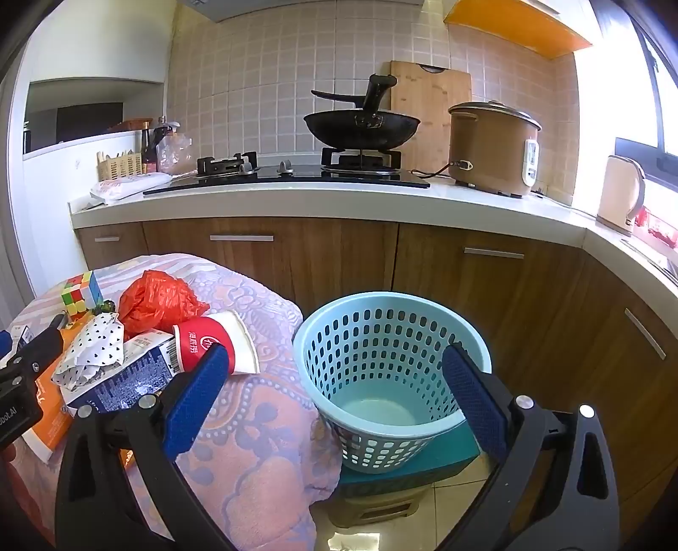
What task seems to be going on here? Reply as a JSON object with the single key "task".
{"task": "clearing the pile of rubbish and small items off the cloth-covered surface, probably into the light blue basket"}
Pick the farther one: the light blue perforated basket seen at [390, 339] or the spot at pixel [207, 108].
the spot at pixel [207, 108]
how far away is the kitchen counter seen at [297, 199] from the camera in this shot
approximately 436 millimeters
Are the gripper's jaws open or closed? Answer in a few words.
The jaws are open.
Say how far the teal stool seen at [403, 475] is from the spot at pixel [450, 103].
approximately 1107 millimeters
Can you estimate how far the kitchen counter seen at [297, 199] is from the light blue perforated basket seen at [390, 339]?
approximately 304 millimeters
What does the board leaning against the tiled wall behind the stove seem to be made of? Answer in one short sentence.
It seems to be made of wood or bamboo.
